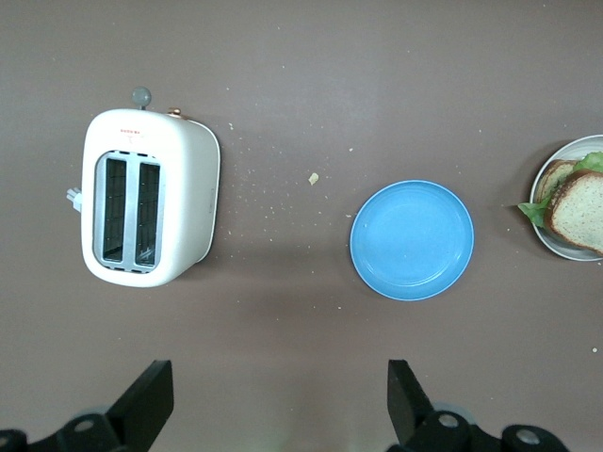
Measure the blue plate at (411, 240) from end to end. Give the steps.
Real size ≈ 19.7 cm
Edges: (350, 240), (473, 240)
Apparent size = 473 − 350 = 123 px
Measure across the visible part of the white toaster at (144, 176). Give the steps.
Real size ≈ 21.7 cm
Edges: (134, 285), (150, 112)
Apparent size = √((150 − 134)² + (285 − 112)²) = 174 px
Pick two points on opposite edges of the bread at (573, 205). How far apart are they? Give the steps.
Real size ≈ 10.7 cm
Edges: (573, 173), (573, 244)
Apparent size = 244 − 173 = 71 px
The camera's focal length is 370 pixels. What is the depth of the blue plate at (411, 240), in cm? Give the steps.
Distance from the camera = focal length × real size ÷ apparent size = 370 × 19.7 ÷ 123 = 59.3 cm
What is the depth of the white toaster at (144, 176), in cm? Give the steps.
Distance from the camera = focal length × real size ÷ apparent size = 370 × 21.7 ÷ 174 = 46.1 cm
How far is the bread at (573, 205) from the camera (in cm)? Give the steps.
Distance from the camera = focal length × real size ÷ apparent size = 370 × 10.7 ÷ 71 = 55.8 cm
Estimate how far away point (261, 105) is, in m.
0.578
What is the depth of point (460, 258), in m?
0.599
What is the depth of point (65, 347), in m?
0.663
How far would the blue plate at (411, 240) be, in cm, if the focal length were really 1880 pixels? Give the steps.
Distance from the camera = focal length × real size ÷ apparent size = 1880 × 19.7 ÷ 123 = 301.1 cm
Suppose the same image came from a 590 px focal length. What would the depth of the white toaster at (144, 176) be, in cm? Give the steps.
Distance from the camera = focal length × real size ÷ apparent size = 590 × 21.7 ÷ 174 = 73.6 cm
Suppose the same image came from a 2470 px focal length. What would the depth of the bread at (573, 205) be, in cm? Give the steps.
Distance from the camera = focal length × real size ÷ apparent size = 2470 × 10.7 ÷ 71 = 372.2 cm
